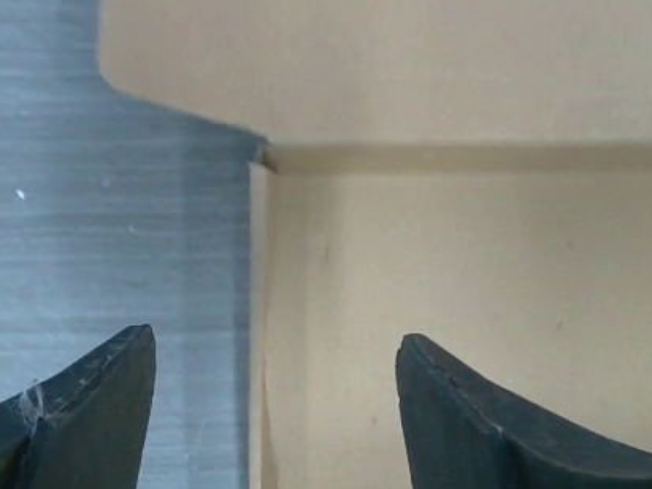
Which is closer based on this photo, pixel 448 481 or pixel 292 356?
pixel 448 481

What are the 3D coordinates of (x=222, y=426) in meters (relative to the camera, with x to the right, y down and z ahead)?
(-0.047, 0.083, 0.279)

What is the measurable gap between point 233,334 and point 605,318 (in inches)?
6.80

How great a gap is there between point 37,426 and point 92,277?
0.632ft

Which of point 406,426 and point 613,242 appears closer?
point 406,426

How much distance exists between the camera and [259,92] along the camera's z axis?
0.699 feet

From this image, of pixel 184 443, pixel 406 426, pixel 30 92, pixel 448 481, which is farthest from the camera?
pixel 184 443

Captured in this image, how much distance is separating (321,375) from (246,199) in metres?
0.087

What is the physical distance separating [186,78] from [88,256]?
10.1cm

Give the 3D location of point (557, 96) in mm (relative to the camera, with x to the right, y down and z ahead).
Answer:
(83, -53, 231)

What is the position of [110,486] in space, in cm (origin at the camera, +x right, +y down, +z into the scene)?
(-3.9, 4.4, 10.9)

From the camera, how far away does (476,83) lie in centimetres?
22.8

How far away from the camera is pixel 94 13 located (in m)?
0.258

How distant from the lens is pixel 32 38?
0.836 ft

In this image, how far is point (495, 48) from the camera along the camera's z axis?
0.231 meters

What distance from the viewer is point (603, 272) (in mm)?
297

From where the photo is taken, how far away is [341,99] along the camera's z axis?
21.9cm

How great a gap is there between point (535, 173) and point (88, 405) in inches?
9.48

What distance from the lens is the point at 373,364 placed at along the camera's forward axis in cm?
28.6

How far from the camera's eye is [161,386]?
0.274 meters

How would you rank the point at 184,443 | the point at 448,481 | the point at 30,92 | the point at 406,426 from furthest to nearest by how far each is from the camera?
the point at 184,443, the point at 30,92, the point at 406,426, the point at 448,481

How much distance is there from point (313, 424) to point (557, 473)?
22.9cm

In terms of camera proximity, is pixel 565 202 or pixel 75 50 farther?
pixel 565 202
